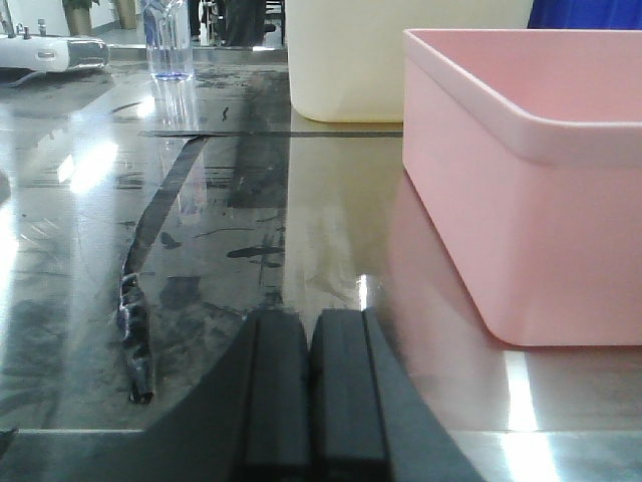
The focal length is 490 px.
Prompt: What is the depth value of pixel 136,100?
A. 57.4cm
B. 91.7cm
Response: A.

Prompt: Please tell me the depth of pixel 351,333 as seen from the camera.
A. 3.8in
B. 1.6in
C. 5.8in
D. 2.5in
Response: A.

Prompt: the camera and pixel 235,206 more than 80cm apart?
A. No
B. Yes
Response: A.

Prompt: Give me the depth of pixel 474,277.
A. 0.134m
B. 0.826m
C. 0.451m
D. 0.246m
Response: D.

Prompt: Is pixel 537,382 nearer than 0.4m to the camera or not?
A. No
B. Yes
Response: B.

